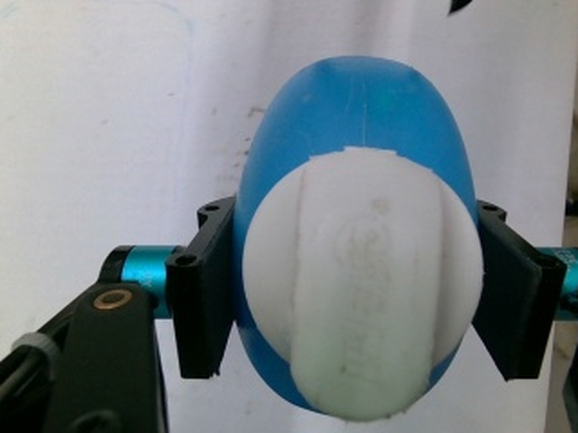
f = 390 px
**Question:** whats closer to the camera the point at 494,340 or the point at 120,181
Tell me briefly.
**Answer:** The point at 494,340.

**Question:** whats closer to the camera the point at 443,412 or the point at 56,143
Tell me briefly.
**Answer:** The point at 443,412.

**Question:** whats closer to the camera the point at 510,101 or the point at 13,136
Tell me briefly.
**Answer:** The point at 510,101.

